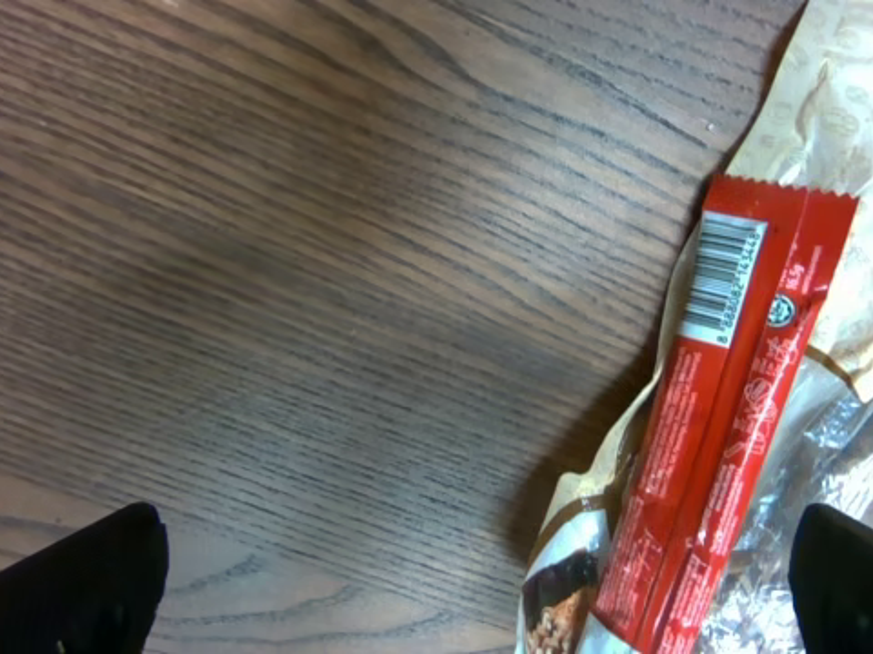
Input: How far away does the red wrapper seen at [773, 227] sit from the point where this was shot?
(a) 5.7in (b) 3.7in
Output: a
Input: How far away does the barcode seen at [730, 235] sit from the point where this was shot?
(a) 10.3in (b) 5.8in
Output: b
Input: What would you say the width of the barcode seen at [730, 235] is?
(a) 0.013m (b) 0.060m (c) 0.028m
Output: a
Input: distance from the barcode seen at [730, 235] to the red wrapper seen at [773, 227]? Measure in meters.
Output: 0.010m
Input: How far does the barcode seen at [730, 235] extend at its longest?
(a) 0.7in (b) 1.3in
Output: b
